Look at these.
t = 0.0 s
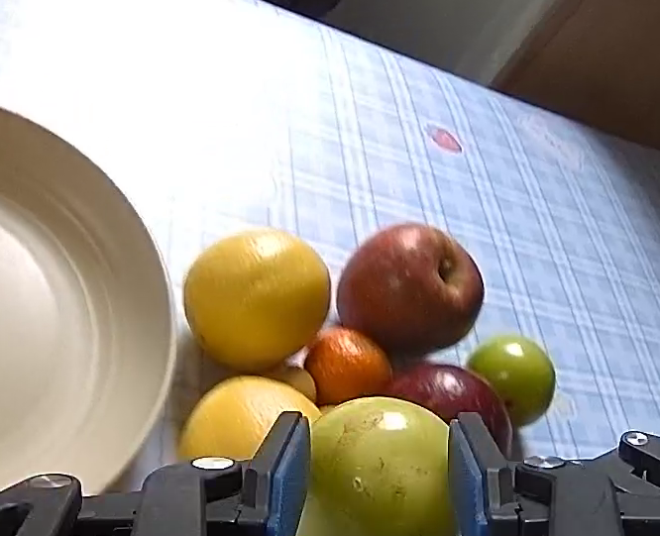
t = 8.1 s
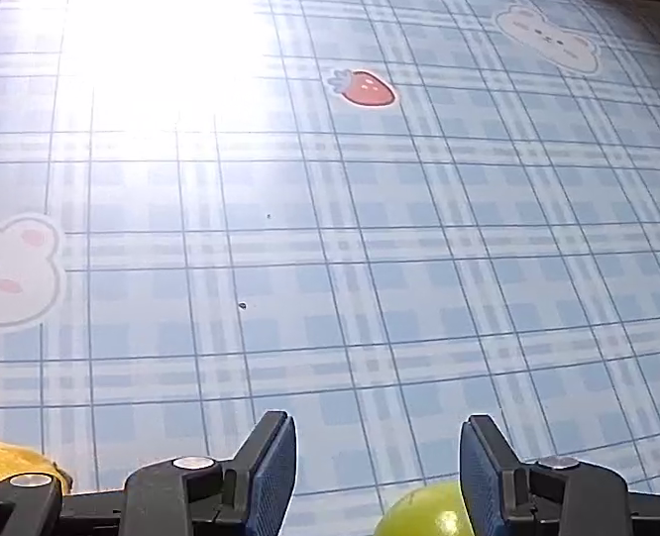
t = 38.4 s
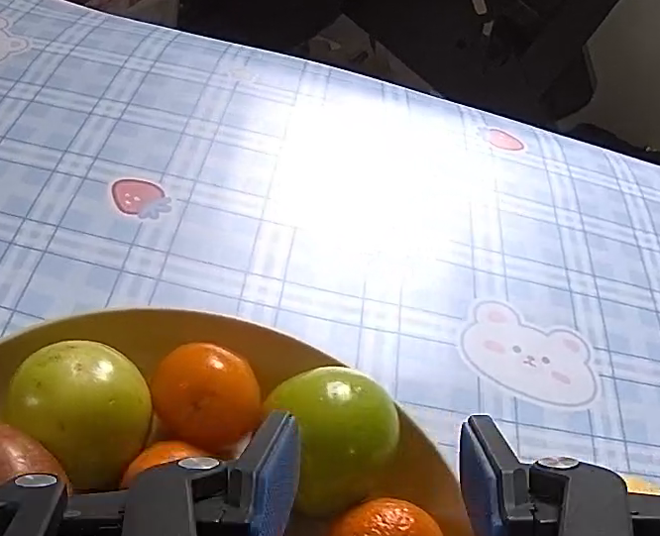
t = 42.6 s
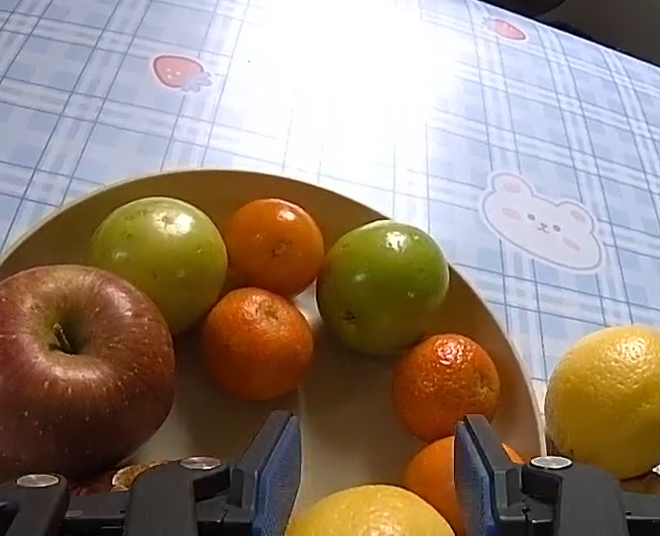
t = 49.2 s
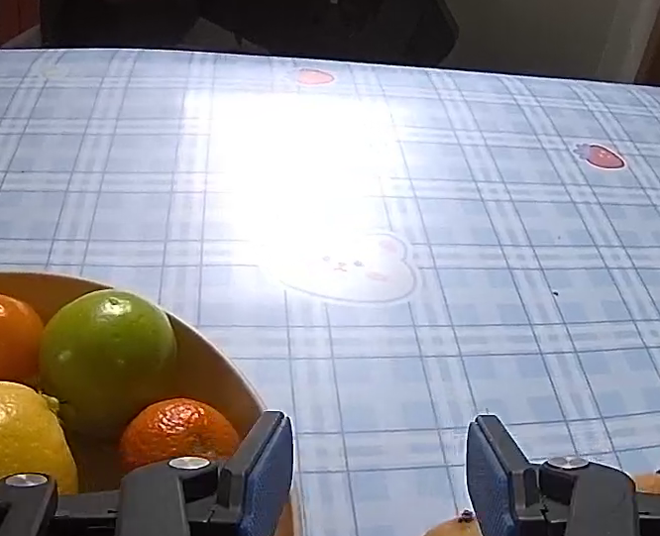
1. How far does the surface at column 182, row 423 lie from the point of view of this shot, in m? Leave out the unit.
0.203
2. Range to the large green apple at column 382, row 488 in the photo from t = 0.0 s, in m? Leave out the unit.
0.147
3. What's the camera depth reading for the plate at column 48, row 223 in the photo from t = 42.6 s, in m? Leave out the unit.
0.235
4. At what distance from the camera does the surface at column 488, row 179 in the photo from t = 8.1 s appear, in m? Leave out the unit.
0.314
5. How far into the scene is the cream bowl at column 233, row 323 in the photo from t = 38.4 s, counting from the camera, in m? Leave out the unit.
0.254
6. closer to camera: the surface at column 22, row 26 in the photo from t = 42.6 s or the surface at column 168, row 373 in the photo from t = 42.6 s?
surface at column 168, row 373 in the photo from t = 42.6 s
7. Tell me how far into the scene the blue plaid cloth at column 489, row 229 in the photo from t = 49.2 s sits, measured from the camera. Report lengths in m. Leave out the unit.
0.344
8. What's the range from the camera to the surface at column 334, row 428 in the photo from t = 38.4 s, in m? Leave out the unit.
0.213
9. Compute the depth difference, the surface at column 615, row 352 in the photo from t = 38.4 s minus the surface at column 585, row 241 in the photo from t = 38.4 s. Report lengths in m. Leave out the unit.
-0.053
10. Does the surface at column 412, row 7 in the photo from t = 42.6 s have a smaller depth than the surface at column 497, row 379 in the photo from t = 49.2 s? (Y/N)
N
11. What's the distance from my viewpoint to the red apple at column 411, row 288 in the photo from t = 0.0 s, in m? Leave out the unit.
0.309
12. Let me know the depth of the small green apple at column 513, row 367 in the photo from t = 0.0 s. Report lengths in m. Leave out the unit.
0.325
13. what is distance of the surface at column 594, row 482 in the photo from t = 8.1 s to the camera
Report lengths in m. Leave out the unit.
0.094
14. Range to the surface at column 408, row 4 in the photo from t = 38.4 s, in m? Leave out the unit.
1.065
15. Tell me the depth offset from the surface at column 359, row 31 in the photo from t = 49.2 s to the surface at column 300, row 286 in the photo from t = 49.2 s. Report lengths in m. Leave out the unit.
-0.712
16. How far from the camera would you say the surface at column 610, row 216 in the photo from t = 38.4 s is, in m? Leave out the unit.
0.399
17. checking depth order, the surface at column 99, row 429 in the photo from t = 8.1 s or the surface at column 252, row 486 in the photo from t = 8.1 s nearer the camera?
surface at column 252, row 486 in the photo from t = 8.1 s
